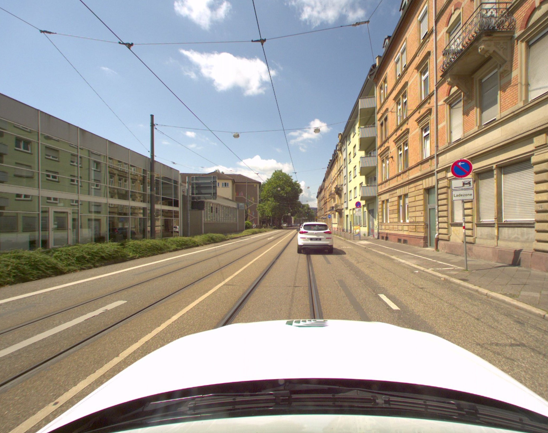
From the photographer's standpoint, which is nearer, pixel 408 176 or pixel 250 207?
pixel 408 176

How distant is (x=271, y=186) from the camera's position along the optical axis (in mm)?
71360

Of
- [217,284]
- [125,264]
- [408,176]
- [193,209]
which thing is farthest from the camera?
[193,209]

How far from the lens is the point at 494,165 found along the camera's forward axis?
842cm

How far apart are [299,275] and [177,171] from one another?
2432 cm

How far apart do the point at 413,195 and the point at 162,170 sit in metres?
21.7

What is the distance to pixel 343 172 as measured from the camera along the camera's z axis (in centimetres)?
4252

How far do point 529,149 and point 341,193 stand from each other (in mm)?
38152

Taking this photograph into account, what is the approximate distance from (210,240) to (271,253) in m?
10.6

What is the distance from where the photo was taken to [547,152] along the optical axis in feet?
20.8

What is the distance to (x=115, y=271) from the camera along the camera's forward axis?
9.26 metres

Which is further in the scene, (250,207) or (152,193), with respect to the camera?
(250,207)

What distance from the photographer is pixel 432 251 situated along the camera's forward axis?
11875 millimetres

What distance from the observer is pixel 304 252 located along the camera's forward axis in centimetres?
1324

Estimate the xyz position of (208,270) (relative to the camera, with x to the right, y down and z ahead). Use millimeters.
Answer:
(-2083, 1758, 8674)

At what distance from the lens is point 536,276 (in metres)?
5.86

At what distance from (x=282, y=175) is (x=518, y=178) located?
67796 millimetres

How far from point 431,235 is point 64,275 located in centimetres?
1623

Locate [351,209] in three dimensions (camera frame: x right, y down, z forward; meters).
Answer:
(11.54, -1.06, 36.81)

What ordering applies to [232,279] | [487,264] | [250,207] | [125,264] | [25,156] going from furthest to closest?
[250,207]
[25,156]
[125,264]
[487,264]
[232,279]

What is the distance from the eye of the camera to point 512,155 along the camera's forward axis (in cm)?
761

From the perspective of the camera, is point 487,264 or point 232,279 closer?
point 232,279

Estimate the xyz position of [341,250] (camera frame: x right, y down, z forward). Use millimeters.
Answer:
(4015, 1953, 14674)
